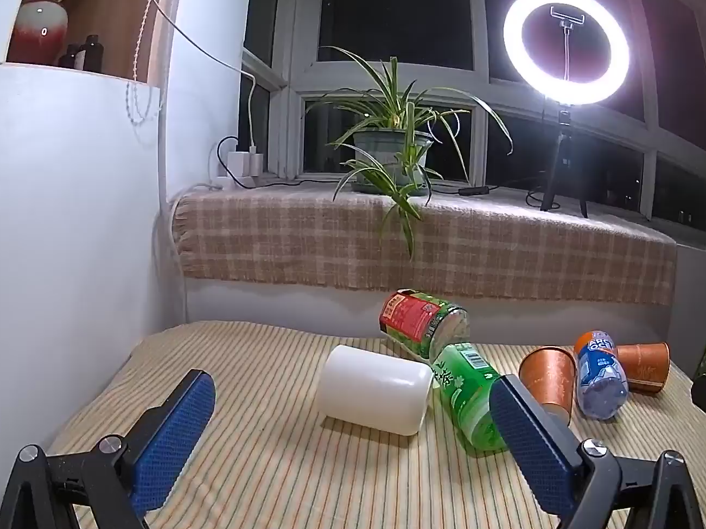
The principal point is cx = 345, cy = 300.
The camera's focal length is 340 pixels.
Estimate where the white cup is relative to the camera in 3D, returning x, y, z in inches with axes x right, y down, z forward.
0.7, 3.7, 11.1
